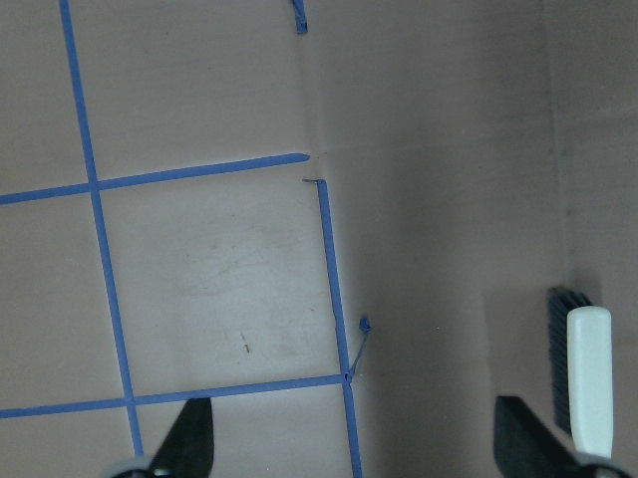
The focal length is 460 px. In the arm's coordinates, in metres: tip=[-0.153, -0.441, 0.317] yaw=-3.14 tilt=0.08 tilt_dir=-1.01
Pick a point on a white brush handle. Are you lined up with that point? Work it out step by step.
White brush handle: pixel (588, 323)
Where the gripper would land: (349, 281)
Gap right in the image ≈ 0.217 m
Gap up in the image ≈ -0.034 m
Image right, in the arm's axes = (cos(yaw), sin(yaw)) = (cos(-3.14), sin(-3.14)) = (-1.000, -0.002)
Image up, in the arm's axes = (-sin(yaw), cos(yaw)) = (0.002, -1.000)
Move = gap right × image right + gap up × image up = 0.217 × (-1.000, -0.002) + (-0.034) × (0.002, -1.000) = (-0.217, 0.034) m
Goal = tip + move = (-0.153, -0.441) + (-0.217, 0.034) = (-0.370, -0.407) m
Length of the move = √((-0.217)² + 0.034²) = 0.220 m
Lined up (within 0.02 m)? 0.220 ≥ 0.02, so no
